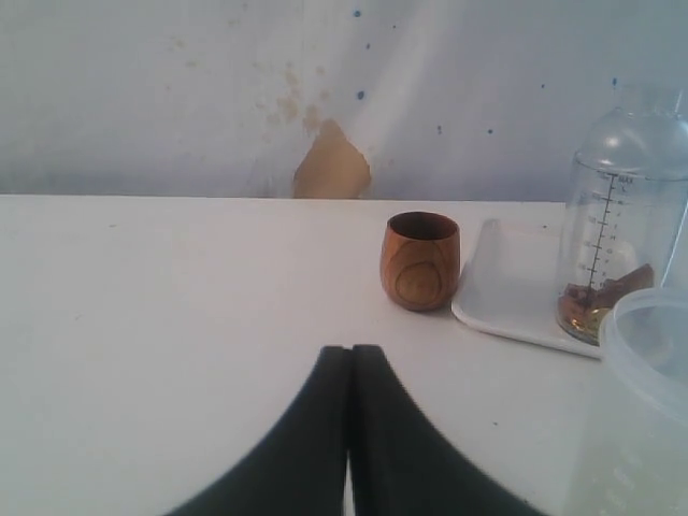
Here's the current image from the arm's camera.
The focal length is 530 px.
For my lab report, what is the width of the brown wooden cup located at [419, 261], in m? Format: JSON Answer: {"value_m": 0.061}
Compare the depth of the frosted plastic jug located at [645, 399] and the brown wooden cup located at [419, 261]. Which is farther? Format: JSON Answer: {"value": "brown wooden cup"}
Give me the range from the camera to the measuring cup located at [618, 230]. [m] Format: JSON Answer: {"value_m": 0.346}
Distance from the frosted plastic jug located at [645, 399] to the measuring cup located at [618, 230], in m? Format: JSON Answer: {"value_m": 0.172}
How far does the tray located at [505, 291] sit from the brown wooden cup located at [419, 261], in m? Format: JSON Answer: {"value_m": 0.098}
